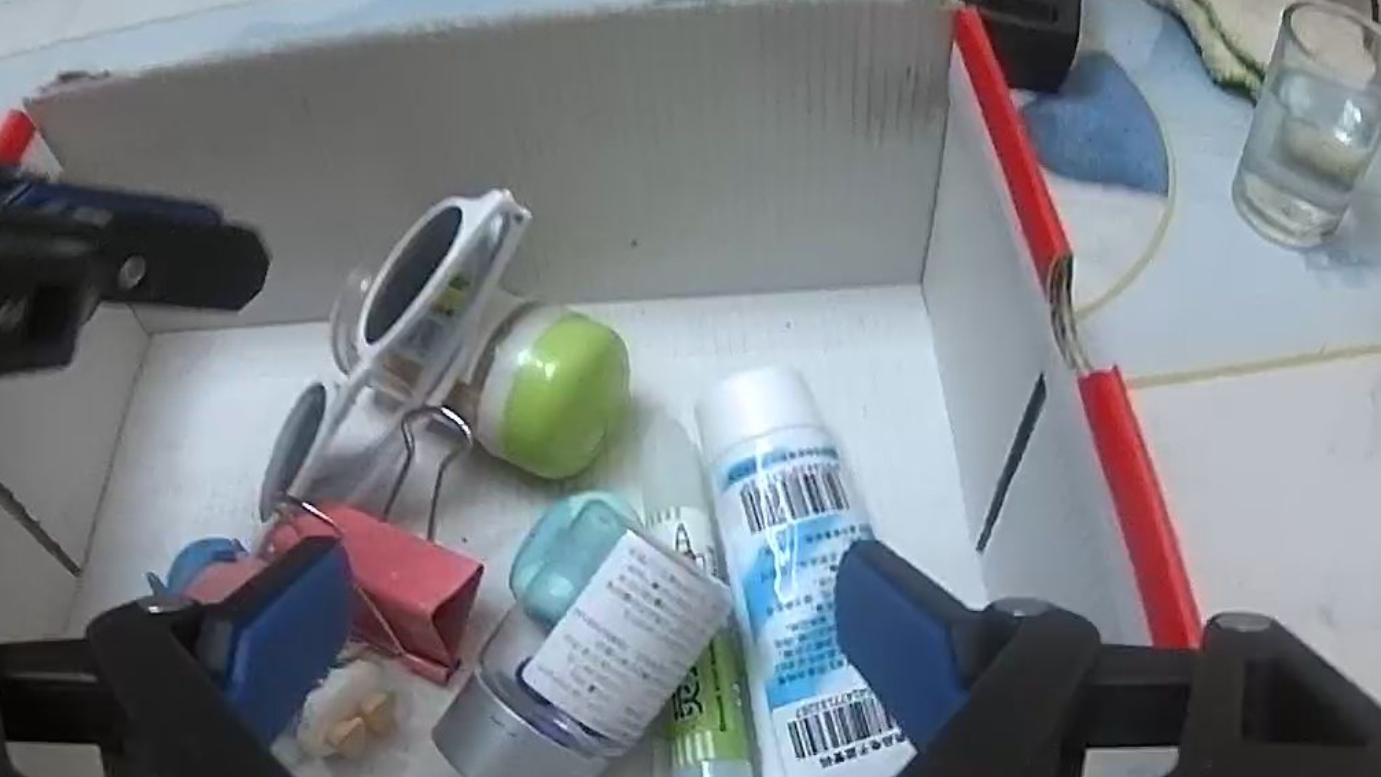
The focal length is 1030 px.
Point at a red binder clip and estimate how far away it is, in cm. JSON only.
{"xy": [401, 577], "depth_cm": 24.6}
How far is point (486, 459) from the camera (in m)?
0.302
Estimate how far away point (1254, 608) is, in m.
0.240
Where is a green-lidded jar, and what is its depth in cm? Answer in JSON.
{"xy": [552, 391], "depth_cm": 26.6}
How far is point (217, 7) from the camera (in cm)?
50.9
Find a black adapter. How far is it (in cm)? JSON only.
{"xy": [1026, 0], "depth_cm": 36.6}
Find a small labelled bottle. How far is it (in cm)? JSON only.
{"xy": [607, 659], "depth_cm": 21.0}
